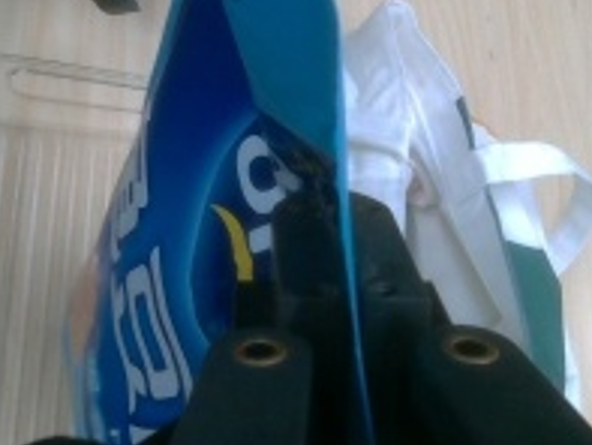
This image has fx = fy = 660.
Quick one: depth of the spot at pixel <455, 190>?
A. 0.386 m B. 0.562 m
A
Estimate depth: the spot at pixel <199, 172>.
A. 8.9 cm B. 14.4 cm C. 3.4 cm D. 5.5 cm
B
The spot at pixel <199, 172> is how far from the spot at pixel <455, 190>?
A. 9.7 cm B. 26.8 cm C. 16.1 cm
B
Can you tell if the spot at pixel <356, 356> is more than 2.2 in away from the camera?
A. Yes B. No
A
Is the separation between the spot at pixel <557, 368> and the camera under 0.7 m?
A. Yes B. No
A
